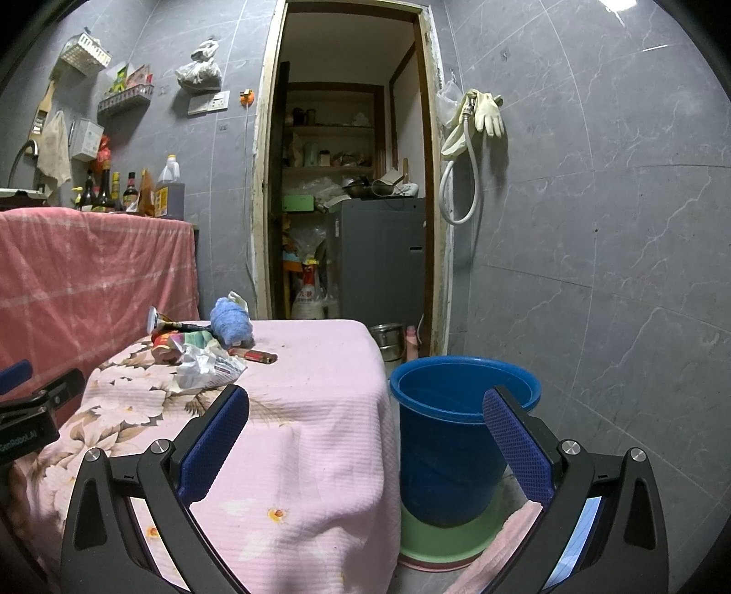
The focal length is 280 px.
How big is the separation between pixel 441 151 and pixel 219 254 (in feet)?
2.908

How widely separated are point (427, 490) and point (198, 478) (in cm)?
46.1

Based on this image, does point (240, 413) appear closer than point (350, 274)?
Yes

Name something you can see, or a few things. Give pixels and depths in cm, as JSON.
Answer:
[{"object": "blue bucket", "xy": [457, 430], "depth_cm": 33.8}, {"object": "stick", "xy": [254, 355], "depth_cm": 37.7}, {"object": "green basin", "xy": [439, 539], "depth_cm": 37.7}, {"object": "white wrapper", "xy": [208, 366], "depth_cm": 28.5}, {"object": "blue cloth ball", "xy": [231, 322], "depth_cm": 40.2}]

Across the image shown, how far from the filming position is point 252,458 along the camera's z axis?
20.1 cm

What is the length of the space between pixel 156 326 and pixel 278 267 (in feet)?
4.709

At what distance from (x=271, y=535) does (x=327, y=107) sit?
8.639 feet

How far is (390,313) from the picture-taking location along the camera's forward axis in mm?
1483

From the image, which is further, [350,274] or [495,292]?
[350,274]

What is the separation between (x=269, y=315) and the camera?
103.4 cm

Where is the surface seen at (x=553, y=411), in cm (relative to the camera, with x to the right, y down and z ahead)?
(55.7, 31.2, 63.8)

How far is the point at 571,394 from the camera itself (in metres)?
0.577

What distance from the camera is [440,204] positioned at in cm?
93.5

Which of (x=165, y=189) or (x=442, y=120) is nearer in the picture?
(x=165, y=189)

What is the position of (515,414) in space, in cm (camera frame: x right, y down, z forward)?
(5.3, 3.8, 8.2)

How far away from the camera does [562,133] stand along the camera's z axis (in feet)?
1.673

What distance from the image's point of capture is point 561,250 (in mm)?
616

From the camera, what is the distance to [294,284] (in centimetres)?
195.0
